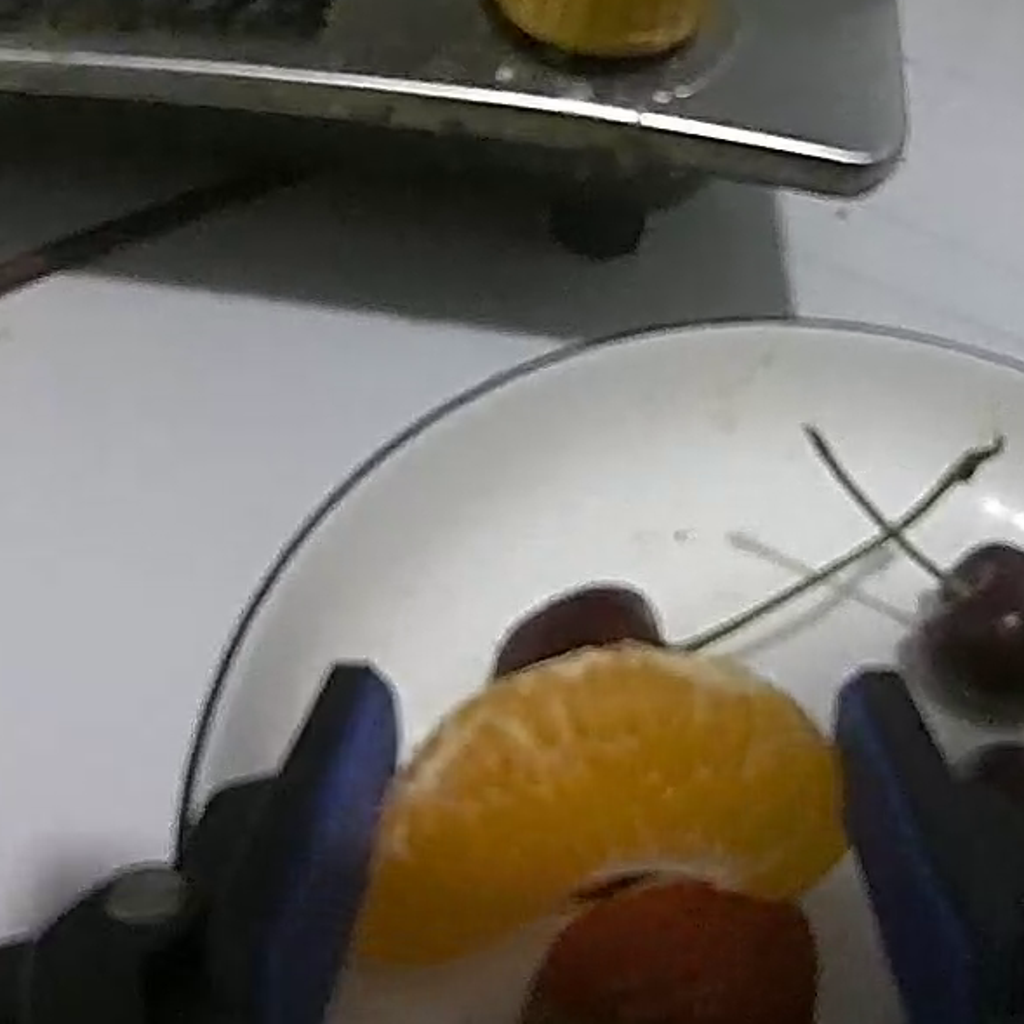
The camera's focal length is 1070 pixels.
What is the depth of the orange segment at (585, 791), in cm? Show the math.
Actual span ~ 2.4 cm
Edges: (560, 657), (601, 878)
Span in the image = sqrt((601 - 560)**2 + (878 - 657)**2) = 225 px
Distance = focal length * actual span / span in the image = 1070 * 2.4 / 225 = 11.4 cm
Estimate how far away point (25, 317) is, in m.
0.203
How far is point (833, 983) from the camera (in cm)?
12.5
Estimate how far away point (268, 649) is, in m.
0.123
